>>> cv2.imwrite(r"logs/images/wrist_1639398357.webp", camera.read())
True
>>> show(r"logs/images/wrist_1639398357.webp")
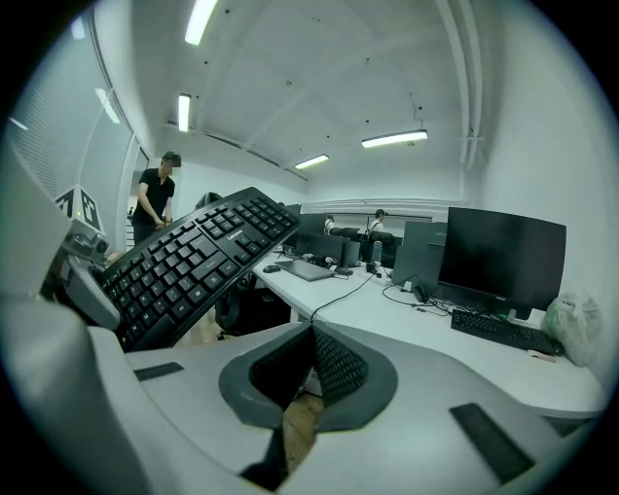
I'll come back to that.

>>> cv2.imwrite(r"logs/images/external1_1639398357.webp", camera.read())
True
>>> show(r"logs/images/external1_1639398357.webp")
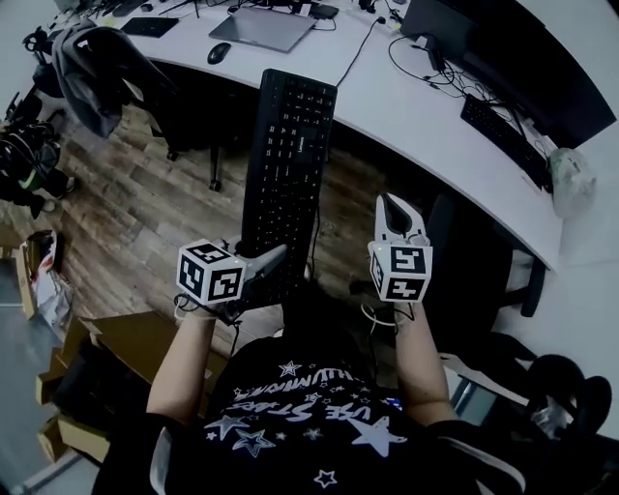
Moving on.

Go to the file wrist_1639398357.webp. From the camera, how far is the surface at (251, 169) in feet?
13 feet
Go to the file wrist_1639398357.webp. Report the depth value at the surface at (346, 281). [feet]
3 feet
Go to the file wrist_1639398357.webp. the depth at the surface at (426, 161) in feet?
8 feet
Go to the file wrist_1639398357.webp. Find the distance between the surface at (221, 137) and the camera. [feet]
10 feet
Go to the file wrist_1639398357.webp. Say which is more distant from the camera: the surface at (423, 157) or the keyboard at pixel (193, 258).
the surface at (423, 157)
